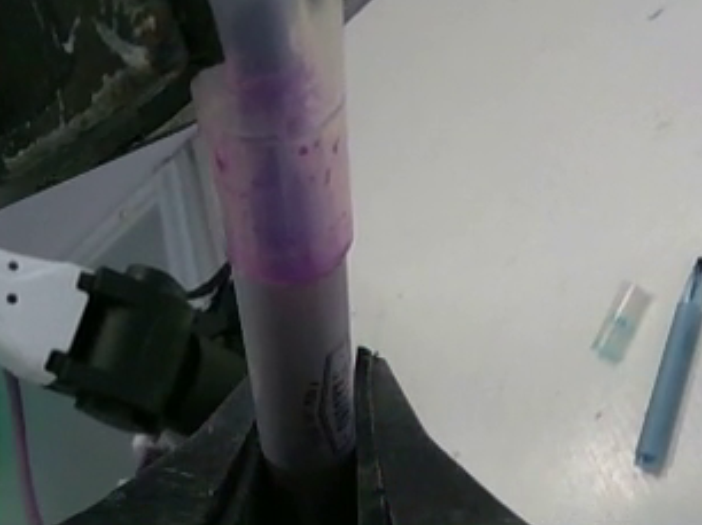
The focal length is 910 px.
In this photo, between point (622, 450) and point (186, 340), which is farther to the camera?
point (186, 340)

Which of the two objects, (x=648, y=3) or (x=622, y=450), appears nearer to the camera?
(x=622, y=450)

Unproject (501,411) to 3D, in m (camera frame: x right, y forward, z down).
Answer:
(0.080, 0.481, 0.079)

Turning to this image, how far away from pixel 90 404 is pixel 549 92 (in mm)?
327

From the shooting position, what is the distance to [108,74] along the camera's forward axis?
0.211 ft

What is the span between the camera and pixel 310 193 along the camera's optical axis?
7.9cm

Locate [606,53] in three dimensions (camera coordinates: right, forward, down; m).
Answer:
(0.153, 0.539, -0.125)

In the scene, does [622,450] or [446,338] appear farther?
[446,338]

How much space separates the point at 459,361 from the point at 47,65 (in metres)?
0.451

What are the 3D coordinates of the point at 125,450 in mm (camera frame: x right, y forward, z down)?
(-171, 683, 142)

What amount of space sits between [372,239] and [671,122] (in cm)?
20.7

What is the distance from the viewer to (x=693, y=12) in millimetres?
509

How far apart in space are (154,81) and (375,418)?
6.1cm

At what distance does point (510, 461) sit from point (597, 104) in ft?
0.702

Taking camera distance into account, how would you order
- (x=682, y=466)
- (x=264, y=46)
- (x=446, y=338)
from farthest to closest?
(x=446, y=338)
(x=682, y=466)
(x=264, y=46)

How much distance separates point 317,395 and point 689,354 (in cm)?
36.4

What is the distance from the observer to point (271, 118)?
72mm

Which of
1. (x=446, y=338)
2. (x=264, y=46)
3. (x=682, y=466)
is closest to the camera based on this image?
(x=264, y=46)

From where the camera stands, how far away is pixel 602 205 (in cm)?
49.4

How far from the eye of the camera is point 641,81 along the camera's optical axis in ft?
1.682

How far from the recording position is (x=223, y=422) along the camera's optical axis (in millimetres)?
111

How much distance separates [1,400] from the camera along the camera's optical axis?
834 mm

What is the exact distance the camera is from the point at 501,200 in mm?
545
